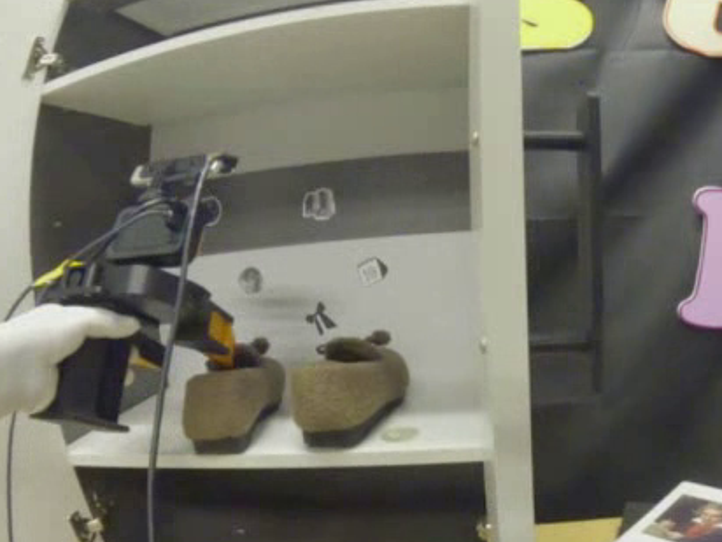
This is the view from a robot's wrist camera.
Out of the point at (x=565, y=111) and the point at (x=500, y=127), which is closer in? the point at (x=500, y=127)
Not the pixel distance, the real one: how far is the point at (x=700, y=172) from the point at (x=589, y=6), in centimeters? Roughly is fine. 47 centimetres
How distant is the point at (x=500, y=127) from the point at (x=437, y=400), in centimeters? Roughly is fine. 49 centimetres
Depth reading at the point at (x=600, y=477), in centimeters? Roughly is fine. 90 centimetres
